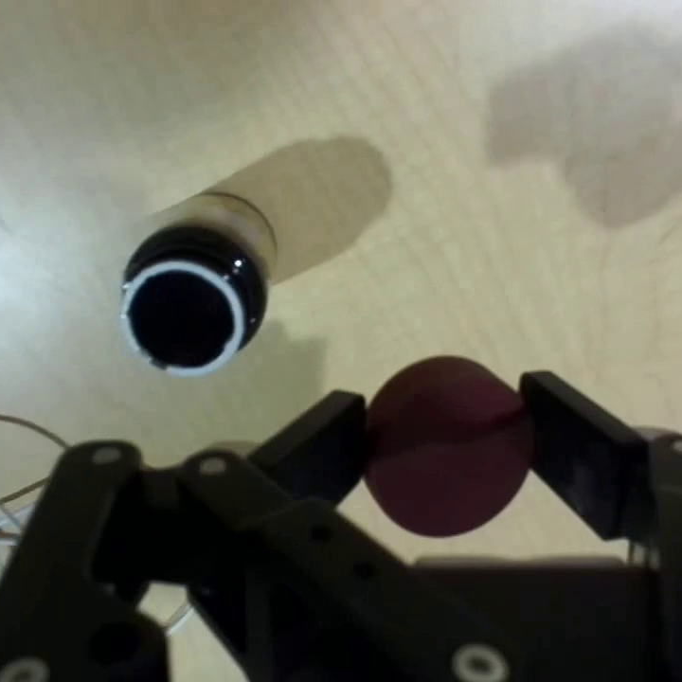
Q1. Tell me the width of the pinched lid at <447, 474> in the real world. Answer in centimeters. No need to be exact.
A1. Approximately 4cm.

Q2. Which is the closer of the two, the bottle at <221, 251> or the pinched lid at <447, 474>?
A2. The pinched lid.

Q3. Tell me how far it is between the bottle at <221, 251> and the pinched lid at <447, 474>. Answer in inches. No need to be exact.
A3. Approximately 4in.

